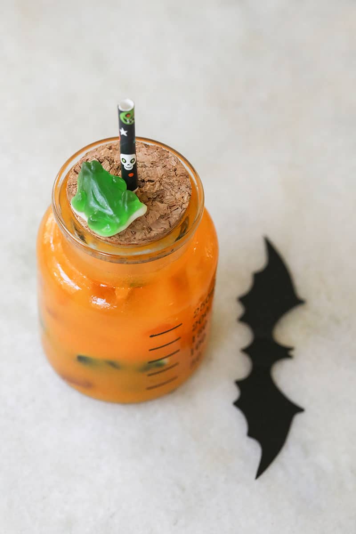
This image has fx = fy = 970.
Note to self: check how much farther the surface at (46, 139) is from the camera than the cork lid at (150, 191). Report lengths in mm. Answer in a sentence.

I'd say 143 millimetres.

Give the depth of the black bat cutout at (264, 355) relative to the camera. Report lengths in mm. Tell me briefly.

445 millimetres from the camera.

From where this photo was taken, how far away is the surface at (167, 192), in mm? Tell me briefly.

Depth: 367 millimetres.

